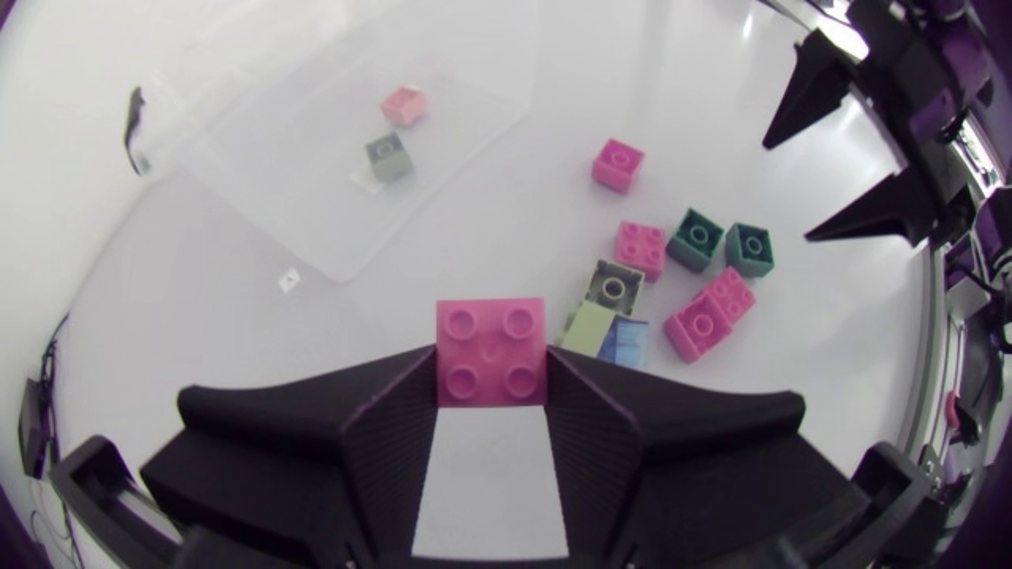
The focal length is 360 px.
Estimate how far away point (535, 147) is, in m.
0.29
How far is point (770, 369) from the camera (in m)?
0.18
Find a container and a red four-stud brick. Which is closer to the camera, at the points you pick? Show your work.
Container: at (301, 174), depth: about 15.5 cm
Red four-stud brick: at (492, 351), depth: about 10.1 cm
Comparison: 10.1 < 15.5
Closer to the camera: red four-stud brick
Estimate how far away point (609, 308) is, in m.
0.20
